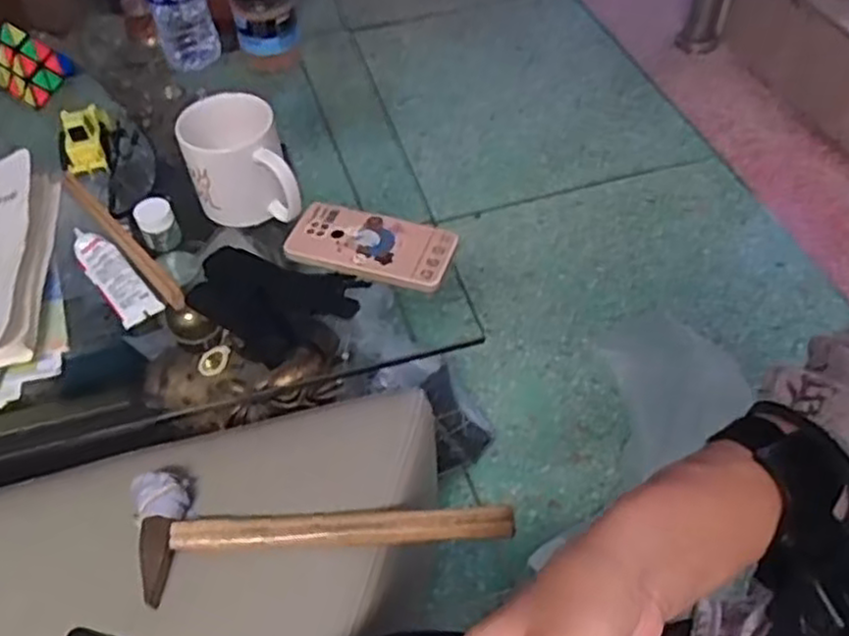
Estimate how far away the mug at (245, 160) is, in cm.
70.6
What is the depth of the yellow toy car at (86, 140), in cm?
78.4
